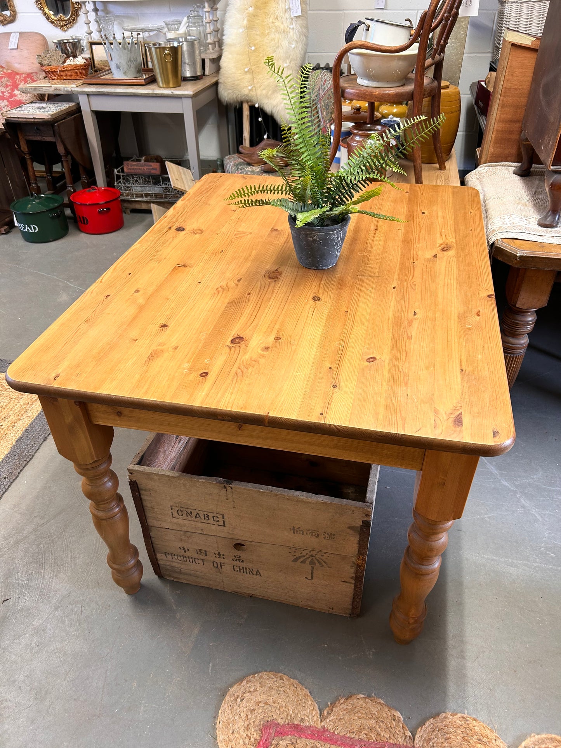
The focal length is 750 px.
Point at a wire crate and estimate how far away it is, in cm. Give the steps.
Location: (146, 187)
Opposite edges: (115, 181), (183, 194)
Size in the image = sqrt((183 - 115)^2 + (194 - 181)^2) = 69 px
Real size: about 36.4 cm
Depth = focal length * real size / size in the image = 750 * 36.4 / 69 = 395.7 cm
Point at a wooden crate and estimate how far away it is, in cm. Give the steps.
Location: (256, 519)
Opposite edges: (131, 488), (367, 548)
Size in the image = sqrt((367 - 131)^2 + (548 - 488)^2) = 244 px
Real size: about 63.0 cm
Depth = focal length * real size / size in the image = 750 * 63.0 / 244 = 193.6 cm
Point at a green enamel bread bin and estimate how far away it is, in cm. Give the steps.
Location: (40, 217)
Opposite edges: (10, 205), (67, 228)
Size in the image = sqrt((67 - 10)^2 + (228 - 205)^2) = 61 px
Real size: about 29.8 cm
Depth = focal length * real size / size in the image = 750 * 29.8 / 61 = 366.4 cm
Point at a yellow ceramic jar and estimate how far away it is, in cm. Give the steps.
Location: (447, 126)
Opposite edges: (433, 163), (452, 86)
Size in the image = sqrt((452 - 433)^2 + (163 - 86)^2) = 79 px
Real size: about 35.1 cm
Depth = focal length * real size / size in the image = 750 * 35.1 / 79 = 333.2 cm
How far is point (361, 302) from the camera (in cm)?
185.6
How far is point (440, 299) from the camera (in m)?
1.859
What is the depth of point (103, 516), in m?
1.894
